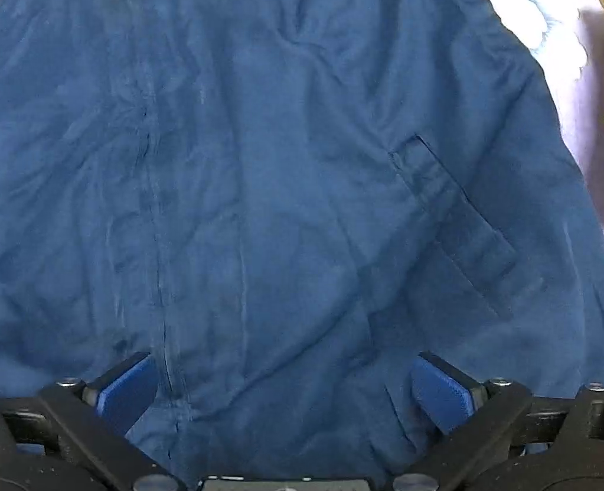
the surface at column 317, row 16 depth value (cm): 25.4
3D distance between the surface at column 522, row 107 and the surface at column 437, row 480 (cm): 21.4
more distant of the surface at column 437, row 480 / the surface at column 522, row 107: surface at column 522, row 107
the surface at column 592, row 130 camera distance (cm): 25.9
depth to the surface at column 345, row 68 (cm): 25.0
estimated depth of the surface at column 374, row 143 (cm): 23.8
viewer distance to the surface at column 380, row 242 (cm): 22.7
